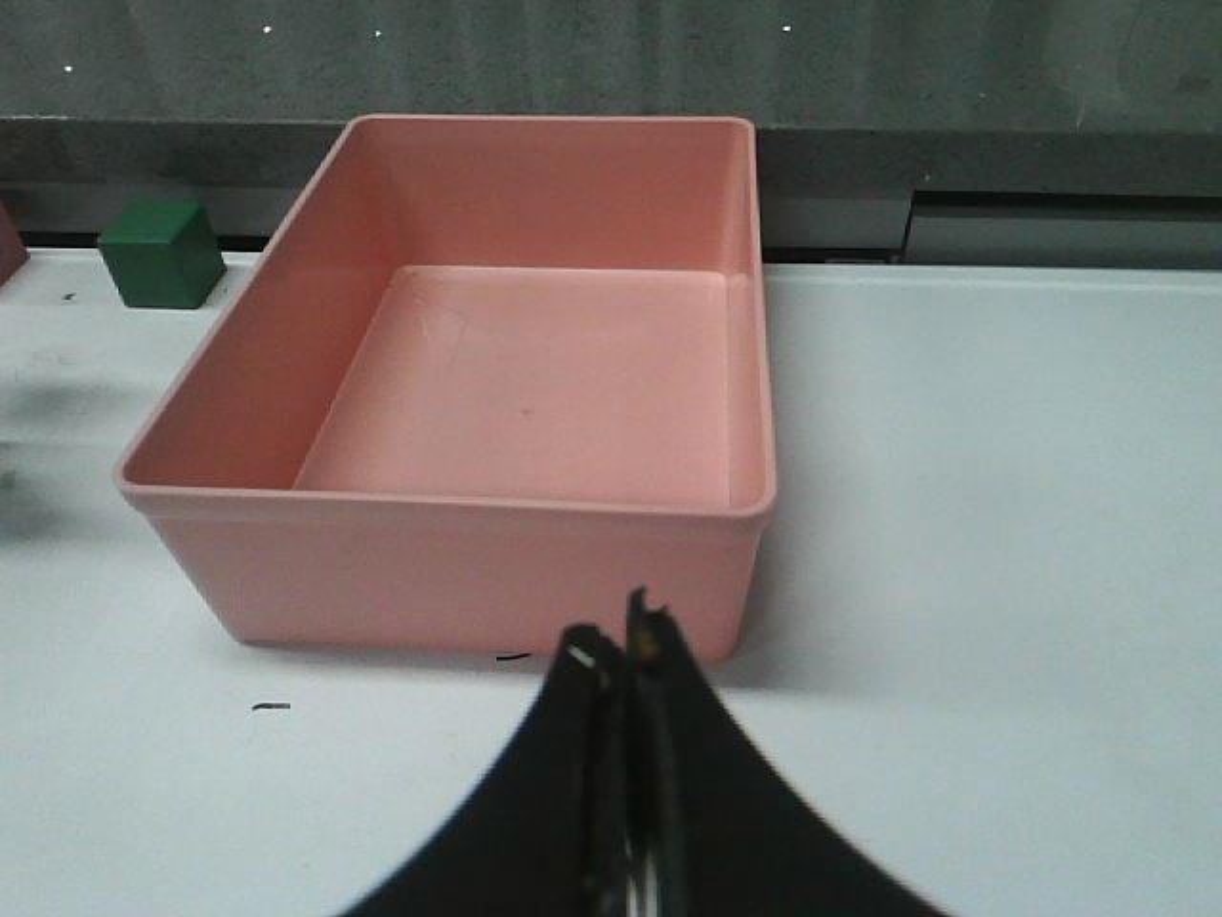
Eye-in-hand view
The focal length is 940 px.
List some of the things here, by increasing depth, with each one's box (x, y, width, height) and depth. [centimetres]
pink plastic bin: [116, 117, 659, 544], 53.8 cm
green cube: [97, 201, 128, 108], 58.0 cm

